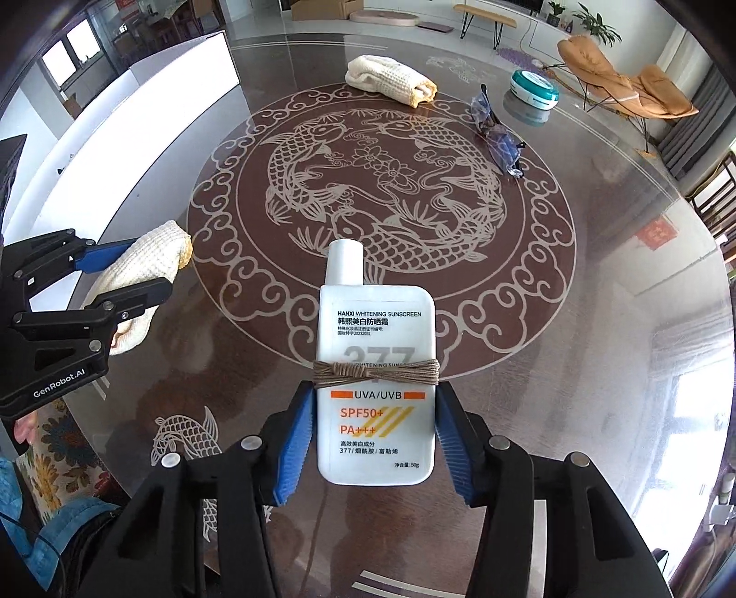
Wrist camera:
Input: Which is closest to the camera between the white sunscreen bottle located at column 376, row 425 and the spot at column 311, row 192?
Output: The white sunscreen bottle located at column 376, row 425.
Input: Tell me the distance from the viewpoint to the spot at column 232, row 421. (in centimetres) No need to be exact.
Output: About 16 cm.
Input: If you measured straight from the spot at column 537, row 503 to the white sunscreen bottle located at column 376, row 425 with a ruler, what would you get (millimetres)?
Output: About 143 mm.
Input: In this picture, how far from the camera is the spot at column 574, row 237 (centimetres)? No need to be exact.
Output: About 20 cm.
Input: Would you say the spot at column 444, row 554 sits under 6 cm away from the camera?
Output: Nope.
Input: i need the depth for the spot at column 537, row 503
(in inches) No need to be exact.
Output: About 5 in.
